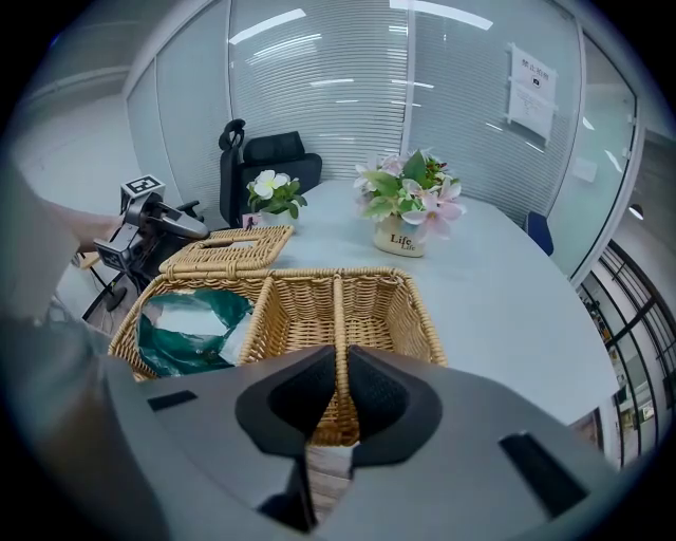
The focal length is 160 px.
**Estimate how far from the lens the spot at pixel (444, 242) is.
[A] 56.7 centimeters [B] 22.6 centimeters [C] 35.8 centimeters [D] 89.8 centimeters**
[C] 35.8 centimeters

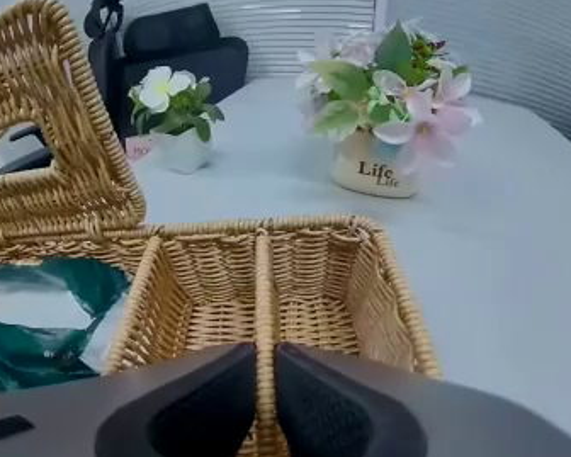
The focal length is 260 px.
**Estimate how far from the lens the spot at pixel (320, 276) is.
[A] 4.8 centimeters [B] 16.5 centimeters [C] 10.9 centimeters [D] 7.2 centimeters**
[B] 16.5 centimeters

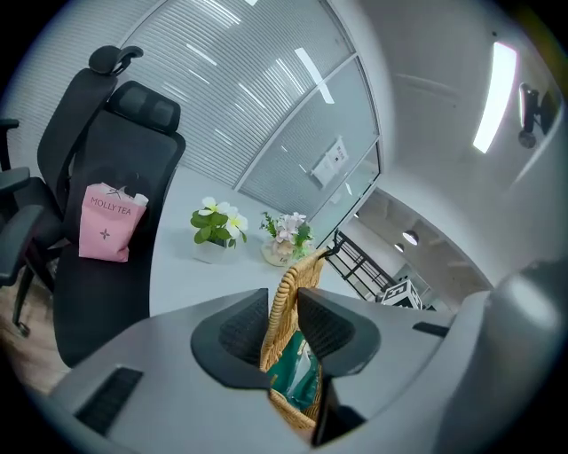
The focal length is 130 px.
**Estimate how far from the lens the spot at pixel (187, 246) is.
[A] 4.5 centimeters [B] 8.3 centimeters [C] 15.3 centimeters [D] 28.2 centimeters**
[D] 28.2 centimeters

